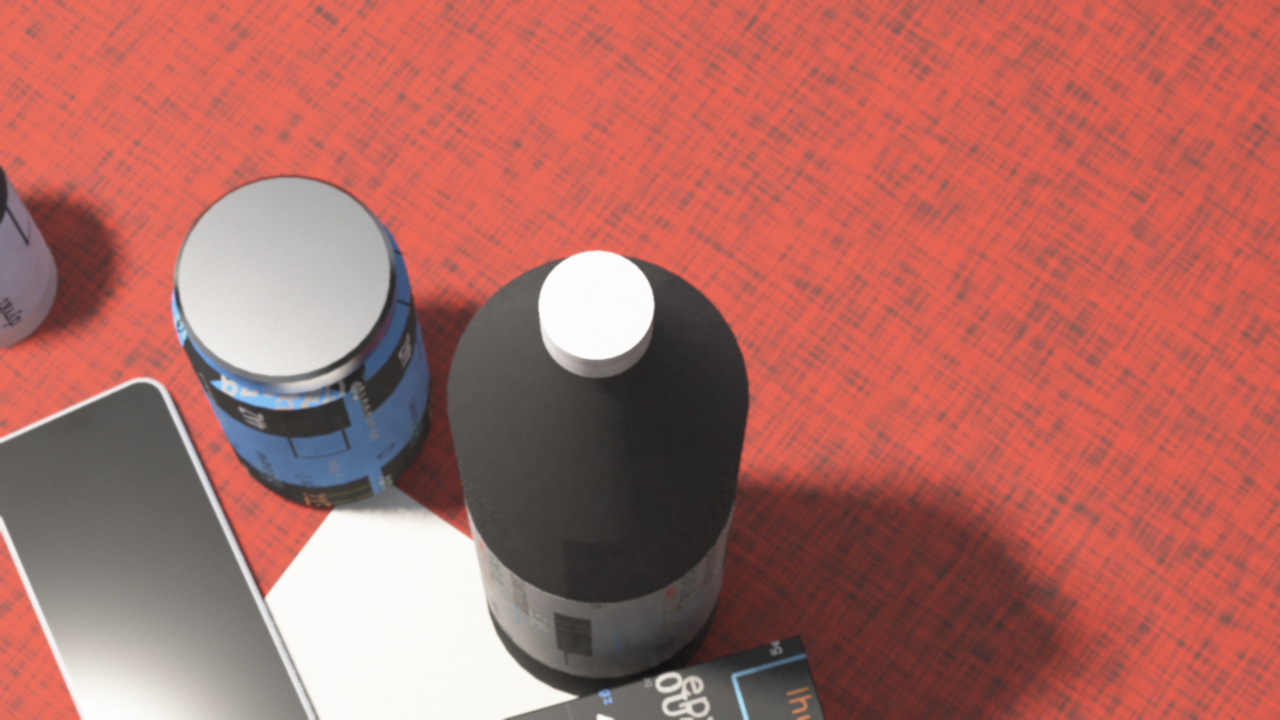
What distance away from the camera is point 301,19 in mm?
1069

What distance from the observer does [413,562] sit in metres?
0.998

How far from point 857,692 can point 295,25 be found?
34.7 centimetres

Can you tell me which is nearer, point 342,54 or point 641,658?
point 641,658

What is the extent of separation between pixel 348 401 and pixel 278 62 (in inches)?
8.72

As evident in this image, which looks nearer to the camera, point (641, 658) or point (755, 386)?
point (641, 658)

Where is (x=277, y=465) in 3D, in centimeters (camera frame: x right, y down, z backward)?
(-12.9, 3.8, -95.3)

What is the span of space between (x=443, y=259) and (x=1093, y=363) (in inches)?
10.01

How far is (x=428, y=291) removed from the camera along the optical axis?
1.033 meters

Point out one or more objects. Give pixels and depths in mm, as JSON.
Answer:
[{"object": "jar", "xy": [305, 338], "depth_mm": 869}]

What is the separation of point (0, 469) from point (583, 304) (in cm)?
37.8

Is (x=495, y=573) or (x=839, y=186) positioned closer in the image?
(x=495, y=573)

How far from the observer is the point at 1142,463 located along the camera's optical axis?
1014 mm

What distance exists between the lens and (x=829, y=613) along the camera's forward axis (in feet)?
3.263

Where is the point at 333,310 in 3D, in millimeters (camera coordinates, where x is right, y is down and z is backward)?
(-100, -16, -872)

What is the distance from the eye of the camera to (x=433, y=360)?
102.5 centimetres

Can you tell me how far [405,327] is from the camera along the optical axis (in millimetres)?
894

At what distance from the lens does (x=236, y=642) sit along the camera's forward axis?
38.58 inches
